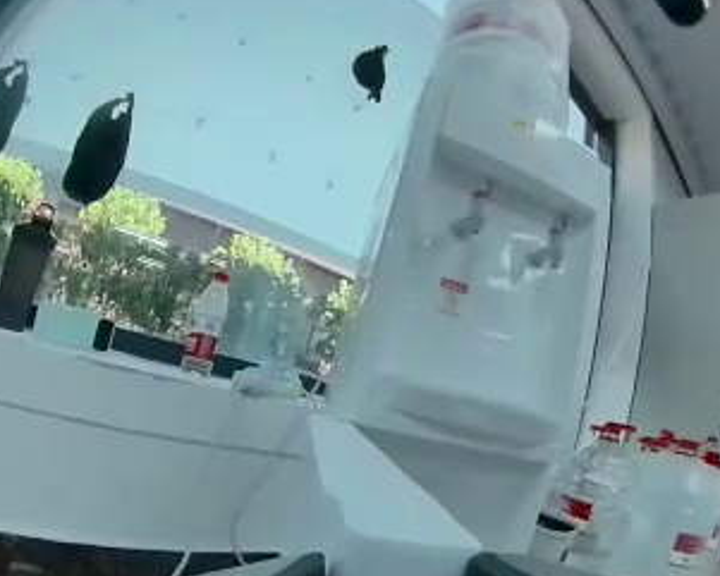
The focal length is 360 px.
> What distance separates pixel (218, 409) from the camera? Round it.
54 cm.
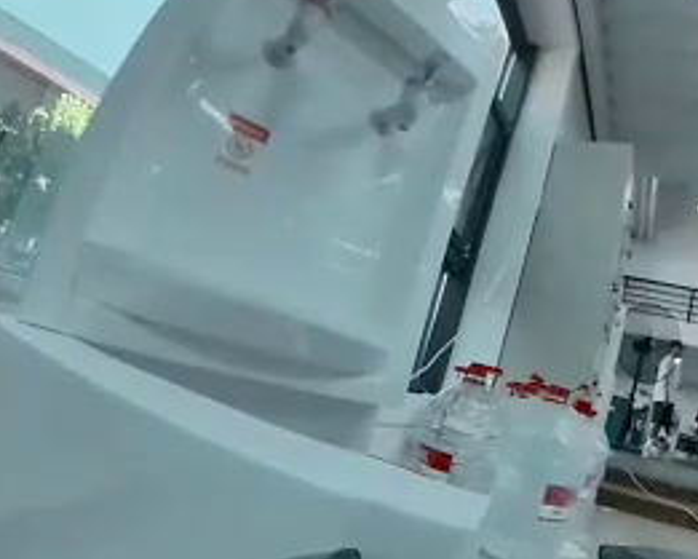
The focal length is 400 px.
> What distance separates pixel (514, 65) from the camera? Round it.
225 cm.
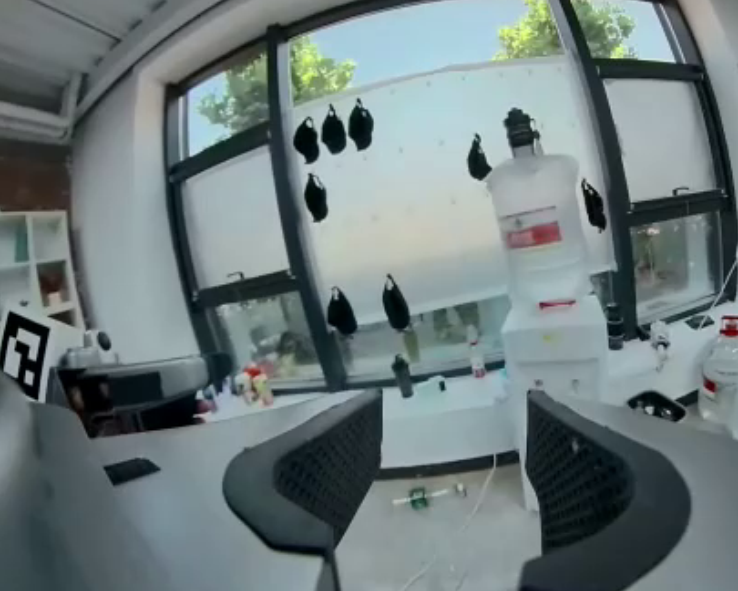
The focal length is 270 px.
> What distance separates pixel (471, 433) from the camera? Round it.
116 cm.
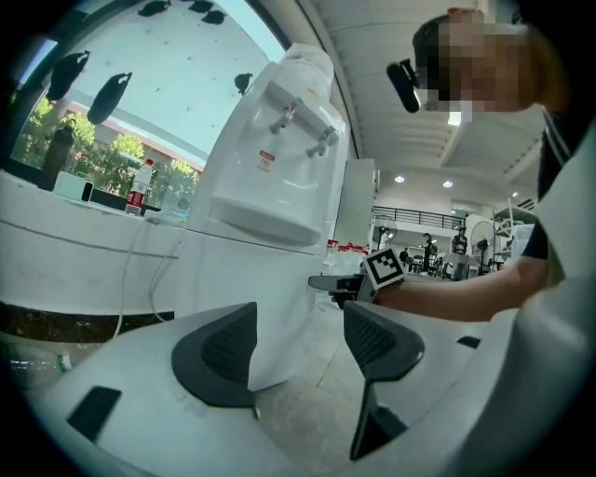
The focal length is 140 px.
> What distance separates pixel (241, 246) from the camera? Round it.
22 cm.
